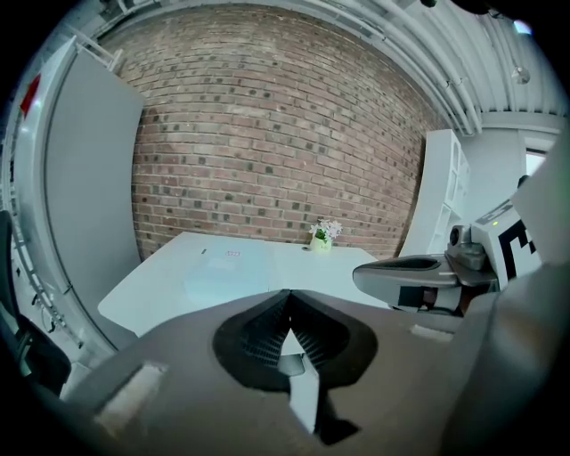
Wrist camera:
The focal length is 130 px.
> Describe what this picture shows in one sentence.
A fisheye view from a gripper shows a white table against a brick wall, with a small potted plant on it, another gripper-like device at the right and a tall grey panel at the left.
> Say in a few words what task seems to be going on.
Unclear; a gripper facing a table
> Compare the depth of the table at (x=347, y=267) and point (x=229, y=261). Which is farther?
The table at (x=347, y=267) is more distant.
> Depth of point (x=362, y=166) from the viewer?
Around 78.4 cm.
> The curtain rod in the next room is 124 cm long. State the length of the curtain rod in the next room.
The curtain rod is 124 cm long.
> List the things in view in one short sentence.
There is a white table, a potted plant with pale flowers, a brick wall, a white shelf, a grey panel, ceiling pipes and gripper parts.
> How far are point (x=235, y=137) and the table at (x=347, y=267) from each other?
It comes to 87.1 cm.
> Give me the range from the camera to point (x=312, y=280).
49.7 cm from the camera.
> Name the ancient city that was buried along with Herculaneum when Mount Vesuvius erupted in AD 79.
The city was Pompeii.
